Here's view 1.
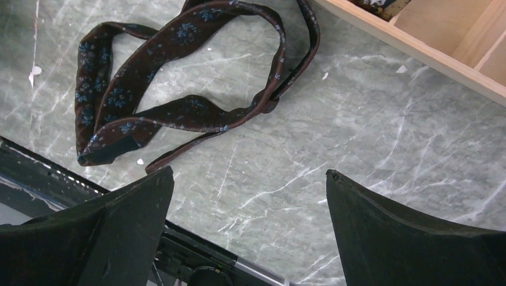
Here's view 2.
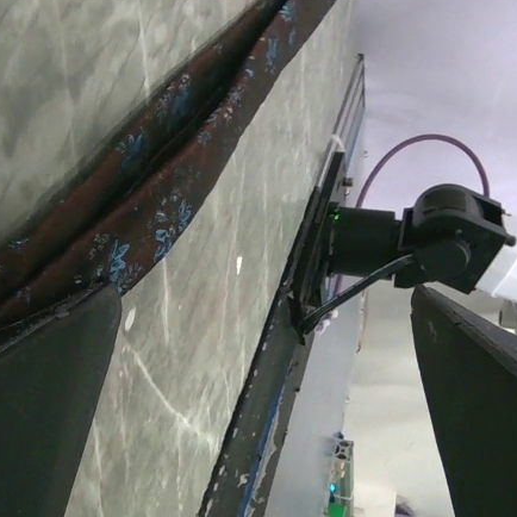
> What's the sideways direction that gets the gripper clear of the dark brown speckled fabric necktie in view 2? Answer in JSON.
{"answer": "right"}
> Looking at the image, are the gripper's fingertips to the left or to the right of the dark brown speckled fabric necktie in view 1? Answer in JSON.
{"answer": "right"}
